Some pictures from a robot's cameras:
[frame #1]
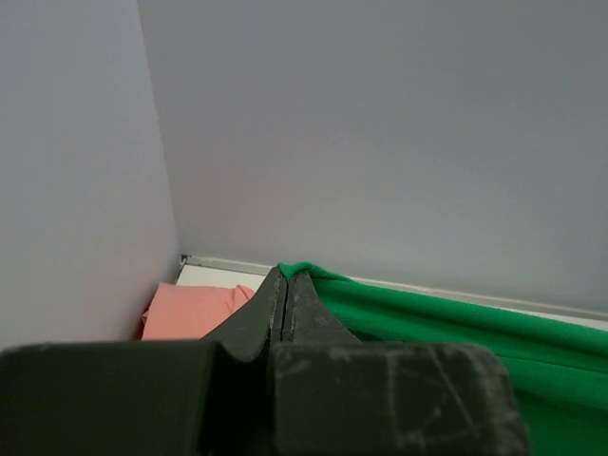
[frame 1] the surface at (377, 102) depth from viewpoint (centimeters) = 65.3
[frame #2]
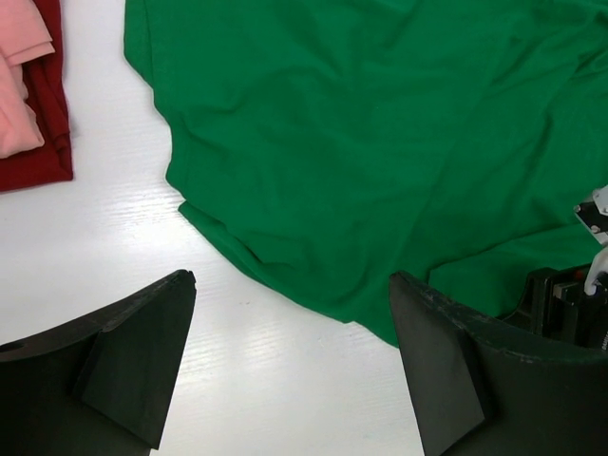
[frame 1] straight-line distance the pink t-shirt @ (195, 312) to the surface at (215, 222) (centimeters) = 22.4
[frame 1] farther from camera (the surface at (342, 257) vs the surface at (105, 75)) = surface at (342, 257)
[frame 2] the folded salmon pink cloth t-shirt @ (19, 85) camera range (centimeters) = 30.7
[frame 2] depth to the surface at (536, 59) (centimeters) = 38.8
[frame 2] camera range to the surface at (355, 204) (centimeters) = 37.0
